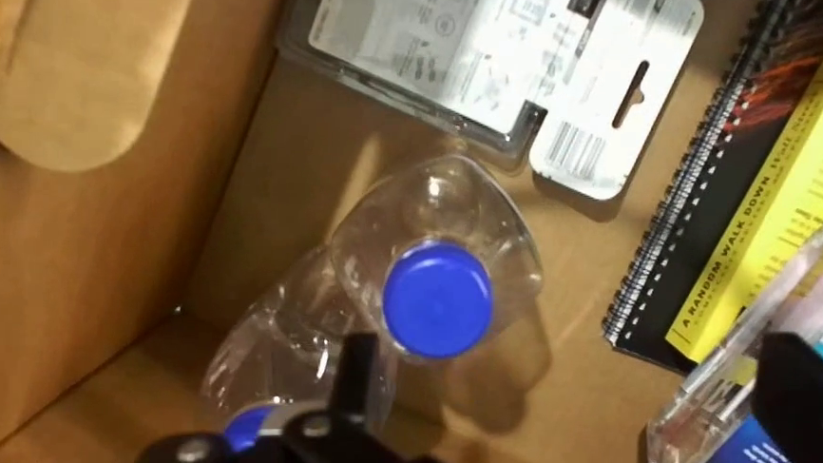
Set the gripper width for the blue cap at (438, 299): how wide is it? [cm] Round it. The blue cap at (438, 299): about 3 cm.
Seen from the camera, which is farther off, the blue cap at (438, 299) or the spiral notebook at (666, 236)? The spiral notebook is the more distant one.
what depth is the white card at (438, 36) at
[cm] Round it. It's 32 cm away.
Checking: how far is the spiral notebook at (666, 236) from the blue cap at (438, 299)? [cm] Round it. Roughly 20 cm.
